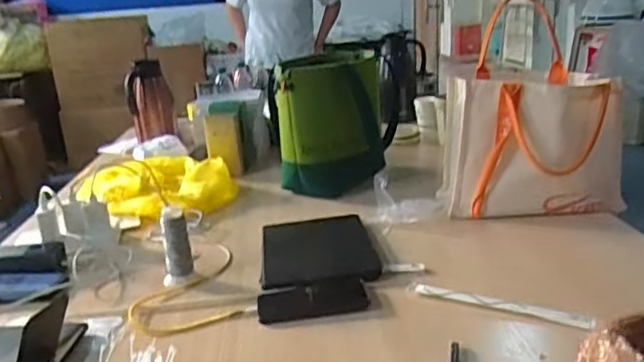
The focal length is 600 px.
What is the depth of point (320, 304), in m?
0.871
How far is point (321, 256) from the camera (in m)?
1.018
